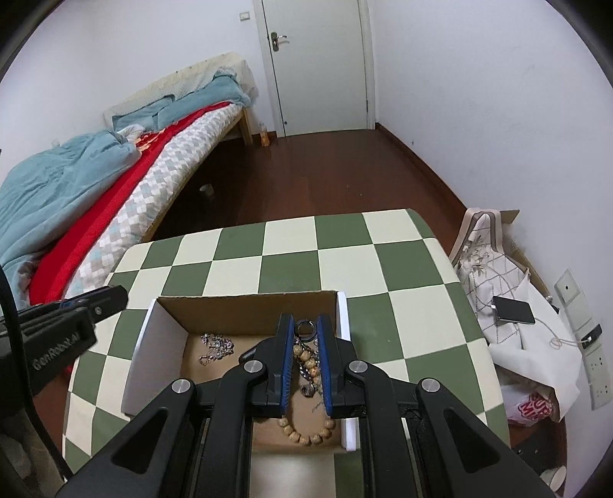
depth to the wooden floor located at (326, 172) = 141.7cm
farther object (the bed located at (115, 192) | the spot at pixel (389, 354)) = the bed located at (115, 192)
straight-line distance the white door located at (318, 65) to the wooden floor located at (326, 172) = 112.6cm
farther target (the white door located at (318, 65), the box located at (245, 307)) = the white door
